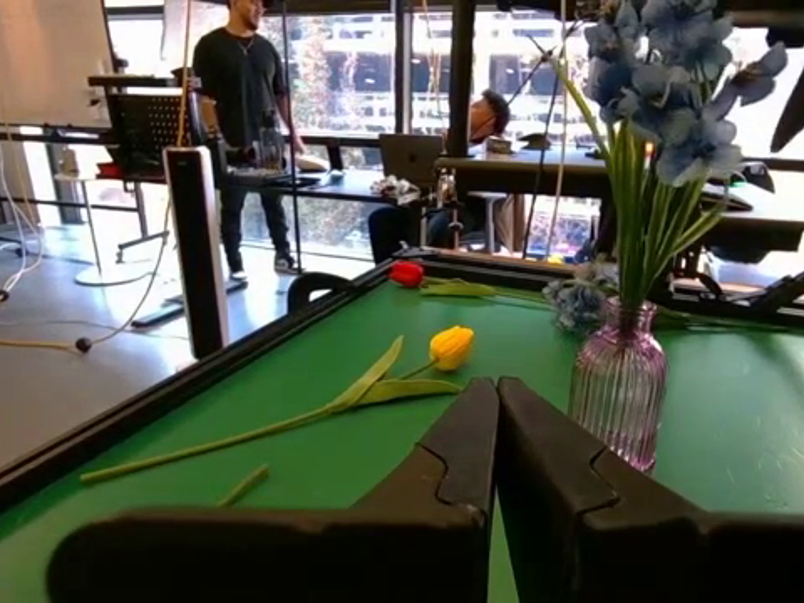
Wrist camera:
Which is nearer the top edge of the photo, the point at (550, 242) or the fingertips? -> the point at (550, 242)
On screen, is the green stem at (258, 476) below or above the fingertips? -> below
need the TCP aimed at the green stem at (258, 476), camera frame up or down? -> down
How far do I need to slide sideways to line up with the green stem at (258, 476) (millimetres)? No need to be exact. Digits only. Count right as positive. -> -138
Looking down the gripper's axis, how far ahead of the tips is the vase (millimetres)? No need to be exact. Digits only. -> 214
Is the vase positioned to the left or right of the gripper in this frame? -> right
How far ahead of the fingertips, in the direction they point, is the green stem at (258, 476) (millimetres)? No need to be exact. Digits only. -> 208
